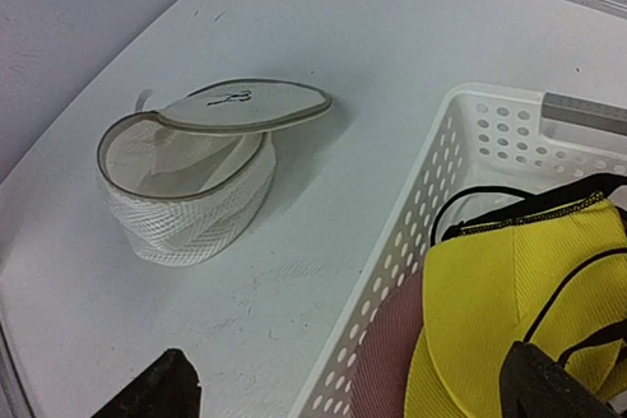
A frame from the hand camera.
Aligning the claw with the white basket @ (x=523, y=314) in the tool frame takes 0.095 m right and 0.087 m down.
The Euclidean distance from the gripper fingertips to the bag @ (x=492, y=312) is 0.155 m.
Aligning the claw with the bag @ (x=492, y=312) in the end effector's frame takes 0.079 m right and 0.089 m down.
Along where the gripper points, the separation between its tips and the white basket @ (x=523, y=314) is 0.095 m.
